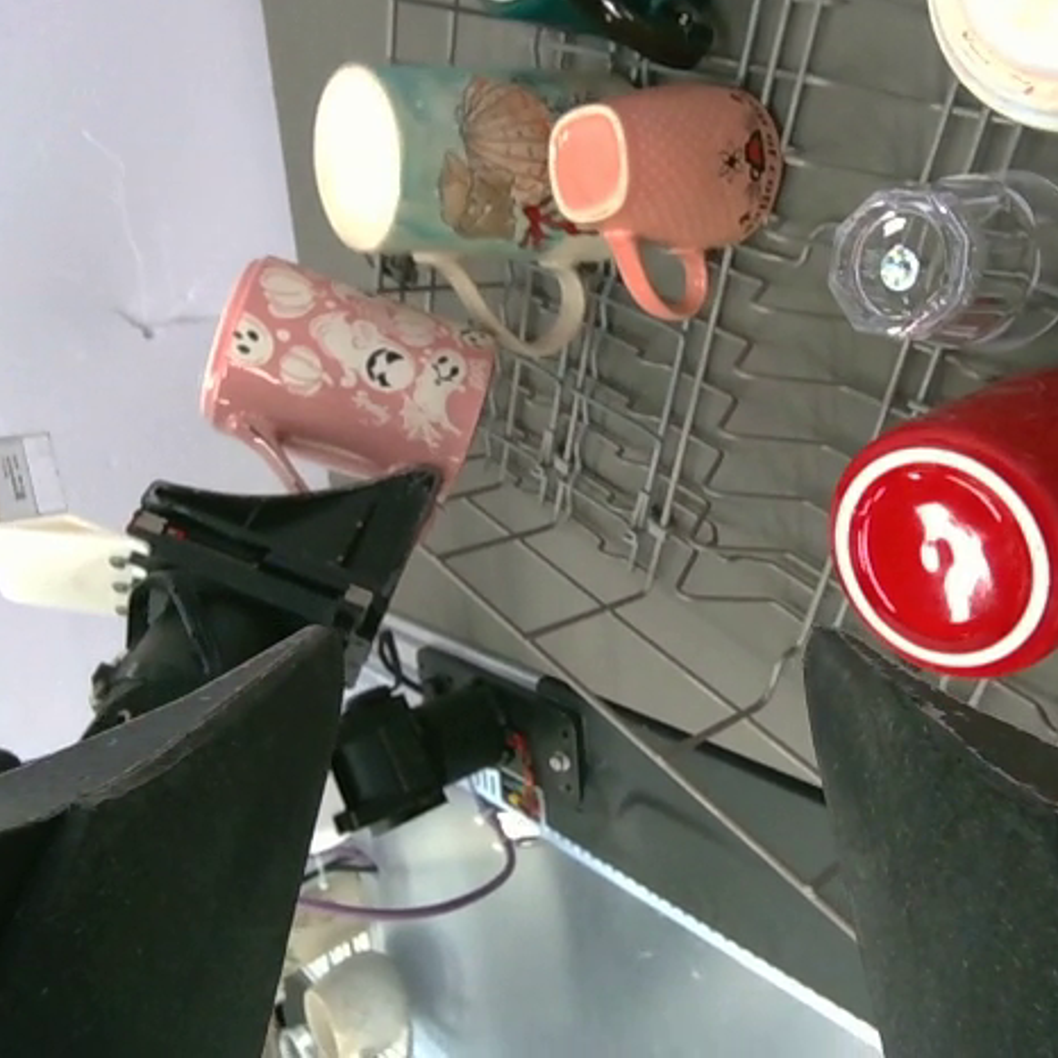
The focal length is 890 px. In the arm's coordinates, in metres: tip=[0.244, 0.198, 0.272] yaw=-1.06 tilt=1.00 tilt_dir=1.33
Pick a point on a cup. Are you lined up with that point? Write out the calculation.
Cup: pixel (1000, 518)
Going straight down, the gripper lands at: (995, 499)
Gap right in the image ~ 0.002 m
Gap up in the image ~ -0.006 m
Image right, in the arm's axes = (cos(yaw), sin(yaw)) = (cos(-1.06), sin(-1.06)) = (0.489, -0.872)
Image up, in the arm's axes = (-sin(yaw), cos(yaw)) = (0.872, 0.489)
Move = gap right * image right + gap up * image up = 0.002 * (0.489, -0.872) + (-0.006) * (0.872, 0.489) = (-0.004, -0.005) m
New position = tip + move = (0.244, 0.198) + (-0.004, -0.005) = (0.240, 0.193) m
Length of the move = sqrt((-0.004)**2 + (-0.005)**2) = 0.006 m
Lined up (within 0.02 m)? 0.006 < 0.02, so yes
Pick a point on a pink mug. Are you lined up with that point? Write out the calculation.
Pink mug: pixel (673, 166)
Going straight down, the gripper lands at: (995, 499)
Gap right in the image ~ -0.149 m
Gap up in the image ~ 0.102 m
Image right, in the arm's axes = (cos(yaw), sin(yaw)) = (cos(-1.06), sin(-1.06)) = (0.489, -0.872)
Image up, in the arm's axes = (-sin(yaw), cos(yaw)) = (0.872, 0.489)
Move = gap right * image right + gap up * image up = -0.149 * (0.489, -0.872) + 0.102 * (0.872, 0.489) = (0.016, 0.180) m
New position = tip + move = (0.244, 0.198) + (0.016, 0.180) = (0.260, 0.378) m
Length of the move = sqrt(0.016**2 + 0.180**2) = 0.181 m
Lined up (within 0.02 m)? 0.181 >= 0.02, so no
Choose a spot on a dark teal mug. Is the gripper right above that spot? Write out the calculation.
Dark teal mug: pixel (648, 12)
Going straight down, the gripper lands at: (995, 499)
Gap right in the image ~ -0.186 m
Gap up in the image ~ 0.167 m
Image right, in the arm's axes = (cos(yaw), sin(yaw)) = (cos(-1.06), sin(-1.06)) = (0.489, -0.872)
Image up, in the arm's axes = (-sin(yaw), cos(yaw)) = (0.872, 0.489)
Move = gap right * image right + gap up * image up = -0.186 * (0.489, -0.872) + 0.167 * (0.872, 0.489) = (0.055, 0.244) m
New position = tip + move = (0.244, 0.198) + (0.055, 0.244) = (0.299, 0.442) m
Length of the move = sqrt(0.055**2 + 0.244**2) = 0.250 m
Lined up (within 0.02 m)? 0.250 >= 0.02, so no
